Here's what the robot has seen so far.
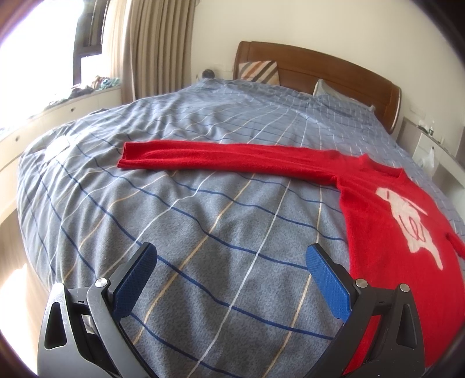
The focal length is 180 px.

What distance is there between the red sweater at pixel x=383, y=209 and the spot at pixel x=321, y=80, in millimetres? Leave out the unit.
1541
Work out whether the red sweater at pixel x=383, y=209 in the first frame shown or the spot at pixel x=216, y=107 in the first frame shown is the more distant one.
spot at pixel x=216, y=107 in the first frame shown
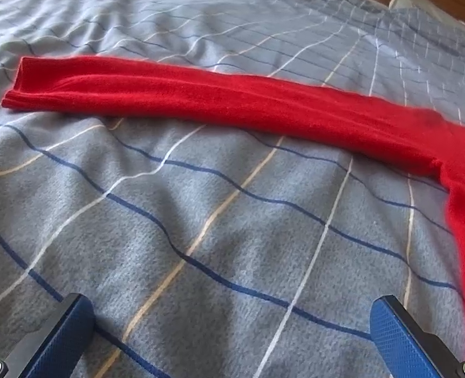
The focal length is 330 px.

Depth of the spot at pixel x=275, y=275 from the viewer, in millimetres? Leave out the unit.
133
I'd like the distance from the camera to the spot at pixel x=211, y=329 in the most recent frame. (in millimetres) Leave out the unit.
110
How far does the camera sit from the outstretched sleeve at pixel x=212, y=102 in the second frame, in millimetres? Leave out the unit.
211
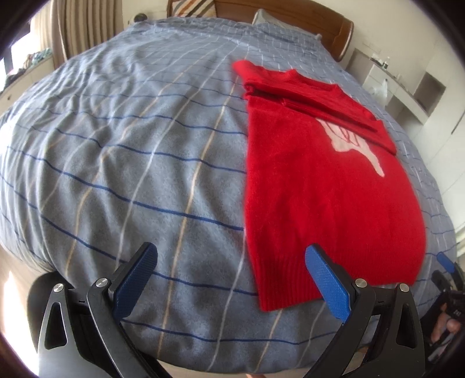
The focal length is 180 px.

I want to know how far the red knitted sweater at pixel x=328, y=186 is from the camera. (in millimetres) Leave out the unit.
159
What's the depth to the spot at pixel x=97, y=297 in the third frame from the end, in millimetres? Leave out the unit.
50
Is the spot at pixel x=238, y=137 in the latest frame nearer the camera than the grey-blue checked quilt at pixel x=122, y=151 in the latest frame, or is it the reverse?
grey-blue checked quilt at pixel x=122, y=151 in the latest frame
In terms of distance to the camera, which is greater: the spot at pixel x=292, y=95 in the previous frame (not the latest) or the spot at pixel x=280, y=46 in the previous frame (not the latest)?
spot at pixel x=280, y=46 in the previous frame (not the latest)
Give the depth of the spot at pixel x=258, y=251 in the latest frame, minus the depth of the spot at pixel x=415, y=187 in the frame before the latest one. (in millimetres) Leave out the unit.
-87
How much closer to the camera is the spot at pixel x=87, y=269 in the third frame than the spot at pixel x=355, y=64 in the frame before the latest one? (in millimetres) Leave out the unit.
328
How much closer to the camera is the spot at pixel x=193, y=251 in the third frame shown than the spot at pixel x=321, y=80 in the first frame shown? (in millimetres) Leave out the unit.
1078
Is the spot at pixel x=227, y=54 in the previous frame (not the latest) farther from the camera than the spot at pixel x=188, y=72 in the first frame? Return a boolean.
false
